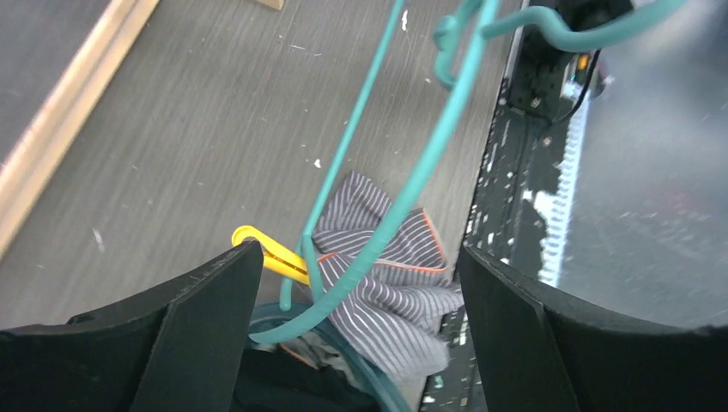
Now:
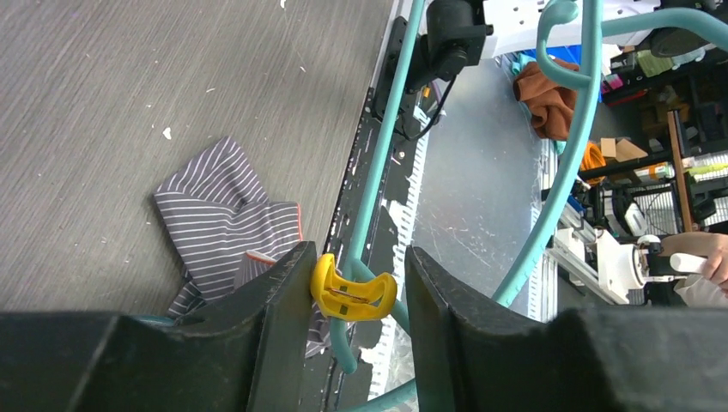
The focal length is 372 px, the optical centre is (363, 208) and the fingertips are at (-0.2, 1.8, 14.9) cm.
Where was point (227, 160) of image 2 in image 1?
[357, 192]
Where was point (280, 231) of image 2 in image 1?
[415, 237]
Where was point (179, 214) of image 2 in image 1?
[333, 246]
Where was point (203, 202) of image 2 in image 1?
[348, 232]
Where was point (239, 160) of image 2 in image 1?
[366, 188]
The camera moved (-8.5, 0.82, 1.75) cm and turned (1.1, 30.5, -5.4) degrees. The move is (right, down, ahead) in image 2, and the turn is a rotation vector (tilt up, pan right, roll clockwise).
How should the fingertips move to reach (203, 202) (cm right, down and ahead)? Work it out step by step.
Match in image 1: (348, 232)
Lens distortion: small
With the camera's turn undone = (348, 232) rotated by (-1.1, -30.5, 5.4) degrees = (120, 232)
Shift in x = 120 - 203 = -83 px
Pixels from centre = 120 - 363 = -243 px
Depth = (focal length * move right - pixels from centre * move ahead) / shift = (372 * (-8.5) - (-243) * 1.75) / (-83) = (-3162 - (-425.25)) / (-83) = -2736.75 / (-83) = 33.0 cm
Right of the camera = (x - centre x) * depth / focal length = (203 - 363) * 33.0 / 372 = -14.2 cm
Down from the camera = (y - centre y) * depth / focal length = (202 - 208) * 33.0 / 372 = -0.5 cm
Offset = (right, down, depth) - fingertips = (-14.2, -0.5, 33.0) - (-0.2, 1.8, 14.9) = (-14.0, -2.3, 18.1) cm
Would closing now pinch that exact spot? no
